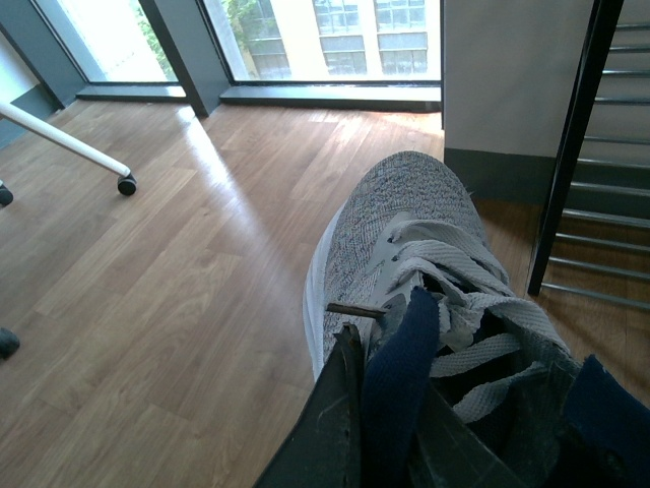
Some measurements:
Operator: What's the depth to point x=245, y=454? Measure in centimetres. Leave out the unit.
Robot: 61.9
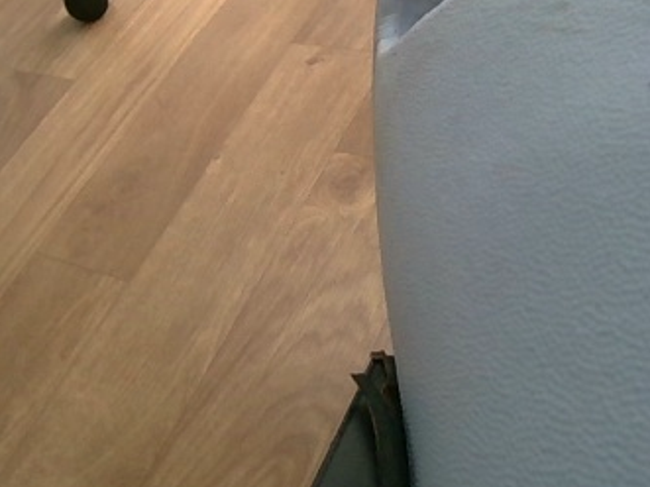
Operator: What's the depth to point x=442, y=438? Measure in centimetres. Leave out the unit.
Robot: 7.8
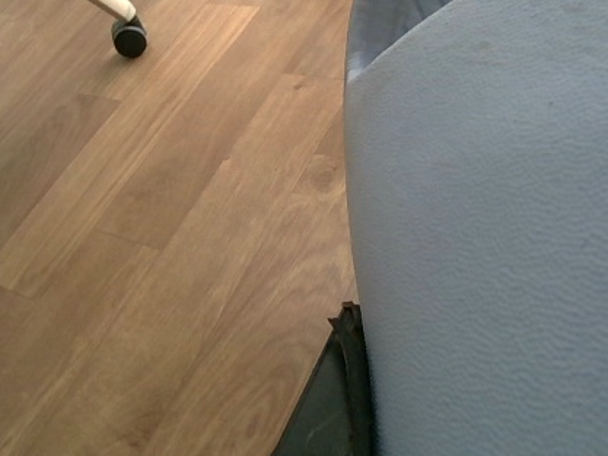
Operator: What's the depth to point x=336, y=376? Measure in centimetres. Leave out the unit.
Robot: 7.3
